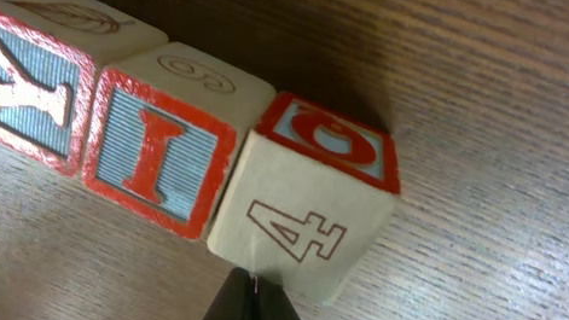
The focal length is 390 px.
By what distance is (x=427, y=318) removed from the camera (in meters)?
0.117

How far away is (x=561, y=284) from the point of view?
0.105m

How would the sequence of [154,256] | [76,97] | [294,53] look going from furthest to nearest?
[154,256] → [294,53] → [76,97]

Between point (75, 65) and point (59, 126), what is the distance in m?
0.014

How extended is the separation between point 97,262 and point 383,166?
110 millimetres

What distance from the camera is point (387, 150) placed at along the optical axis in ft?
0.284

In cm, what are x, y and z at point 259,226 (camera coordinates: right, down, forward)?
(-0.5, 1.3, 7.7)

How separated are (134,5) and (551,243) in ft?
0.389

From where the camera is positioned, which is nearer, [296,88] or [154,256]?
[296,88]

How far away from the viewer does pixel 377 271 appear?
11.4cm

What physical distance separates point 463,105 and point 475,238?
0.117 ft

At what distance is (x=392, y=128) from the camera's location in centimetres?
9.6

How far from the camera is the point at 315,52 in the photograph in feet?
0.302

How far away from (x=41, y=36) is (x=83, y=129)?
0.019 m

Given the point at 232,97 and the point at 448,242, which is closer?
the point at 232,97

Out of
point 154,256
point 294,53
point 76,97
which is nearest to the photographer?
point 76,97

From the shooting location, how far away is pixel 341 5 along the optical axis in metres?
0.087

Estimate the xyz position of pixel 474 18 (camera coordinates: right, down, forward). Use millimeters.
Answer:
(39, -29, 83)

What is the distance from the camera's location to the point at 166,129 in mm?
72

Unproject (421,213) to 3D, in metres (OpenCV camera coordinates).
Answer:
(0.035, 0.014, 0.104)

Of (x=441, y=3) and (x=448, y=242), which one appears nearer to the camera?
(x=441, y=3)

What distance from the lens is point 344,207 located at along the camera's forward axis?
0.073 meters
